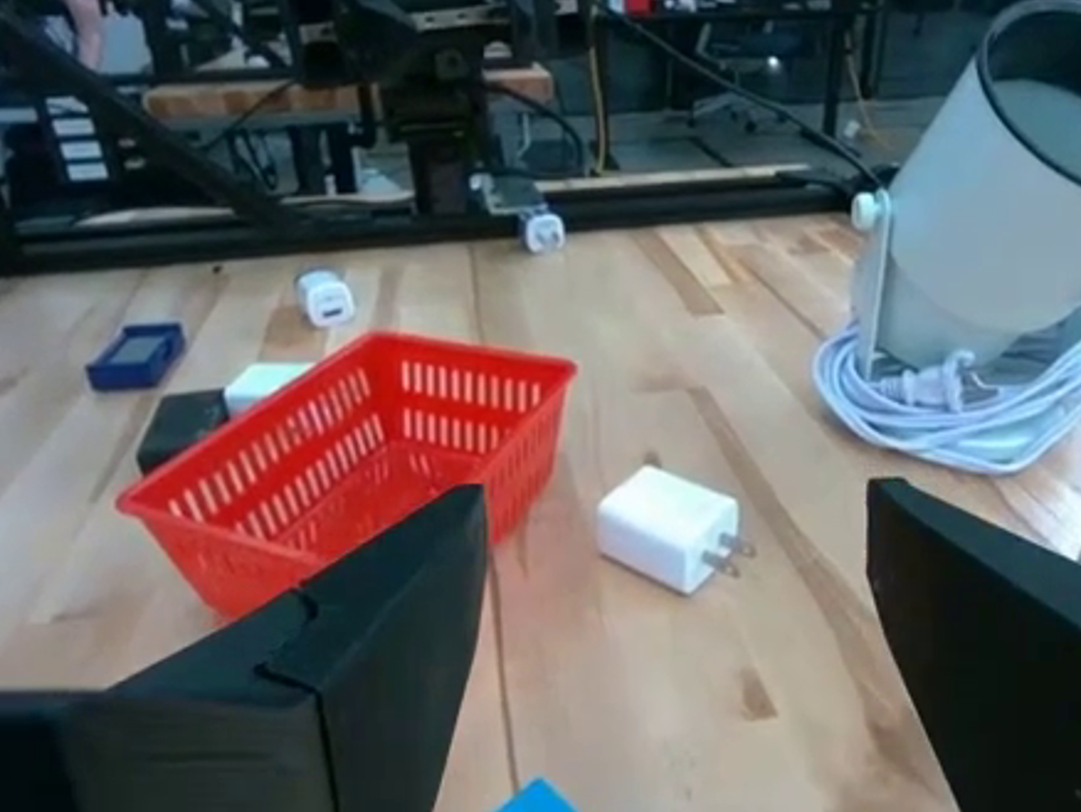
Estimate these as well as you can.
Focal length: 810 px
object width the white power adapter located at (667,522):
5.6 cm
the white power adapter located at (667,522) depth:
31.0 cm
